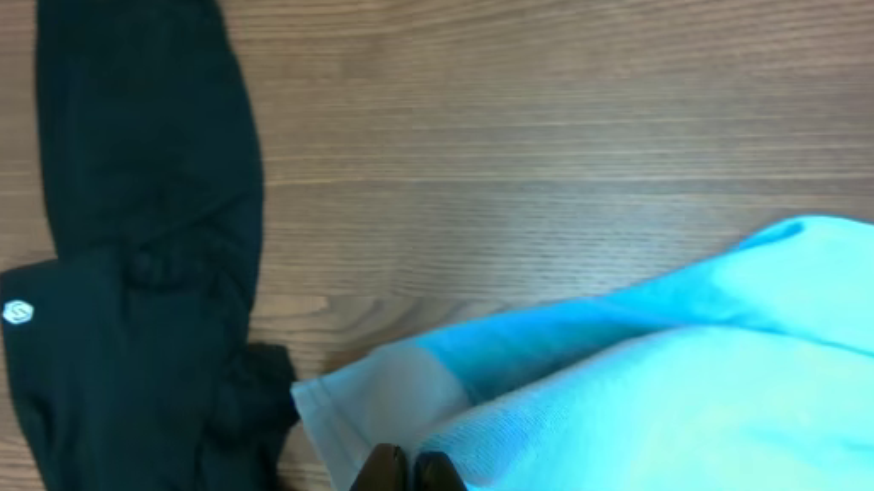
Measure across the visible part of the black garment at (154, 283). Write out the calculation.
Actual span: about 20.6 cm
Edge pixels: (1, 303), (256, 271)
Span in the image = sqrt((256 - 1)^2 + (303 - 271)^2) = 257 px
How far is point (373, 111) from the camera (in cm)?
43.2
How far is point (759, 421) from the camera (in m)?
0.357
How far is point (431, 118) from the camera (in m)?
0.426
